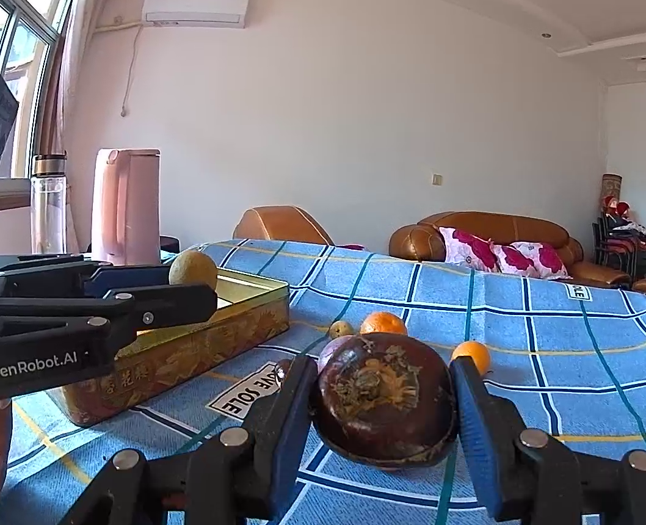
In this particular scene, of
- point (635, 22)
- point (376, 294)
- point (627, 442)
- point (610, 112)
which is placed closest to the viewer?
point (627, 442)

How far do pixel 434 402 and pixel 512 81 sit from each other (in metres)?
3.847

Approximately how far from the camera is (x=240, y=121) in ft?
8.275

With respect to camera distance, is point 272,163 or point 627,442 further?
point 272,163

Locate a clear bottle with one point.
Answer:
(49, 208)

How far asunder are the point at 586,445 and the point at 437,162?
3032mm

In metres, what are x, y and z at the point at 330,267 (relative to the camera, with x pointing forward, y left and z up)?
(0.555, -0.010, -0.007)

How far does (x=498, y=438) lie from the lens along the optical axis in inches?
2.77

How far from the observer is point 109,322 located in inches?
4.36

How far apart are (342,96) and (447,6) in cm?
140.3

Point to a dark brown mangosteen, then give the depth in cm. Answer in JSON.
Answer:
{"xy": [384, 405], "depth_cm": 9.5}

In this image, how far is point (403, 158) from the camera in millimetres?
2879

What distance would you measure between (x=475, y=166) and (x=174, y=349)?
3263 mm

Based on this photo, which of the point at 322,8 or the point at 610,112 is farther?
the point at 610,112

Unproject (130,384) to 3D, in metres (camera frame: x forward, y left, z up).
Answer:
(0.243, 0.147, -0.088)

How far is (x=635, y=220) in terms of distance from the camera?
3.103 m

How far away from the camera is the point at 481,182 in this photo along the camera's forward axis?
121.51 inches

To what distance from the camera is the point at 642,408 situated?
210 mm

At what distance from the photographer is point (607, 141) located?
342.1 cm
